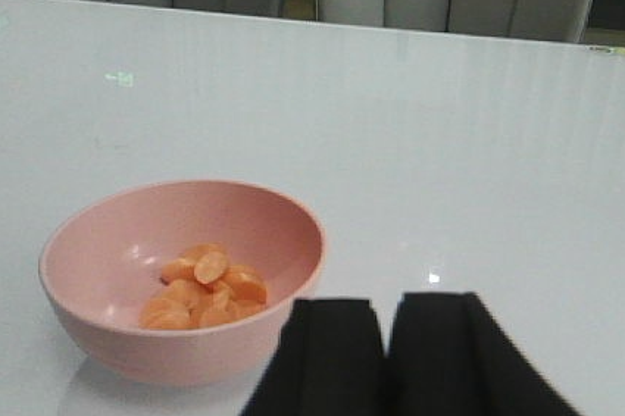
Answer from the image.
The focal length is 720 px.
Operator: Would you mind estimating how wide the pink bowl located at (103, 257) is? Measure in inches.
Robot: About 4.9 in.
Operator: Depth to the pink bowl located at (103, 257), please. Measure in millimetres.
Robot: Depth: 390 mm.
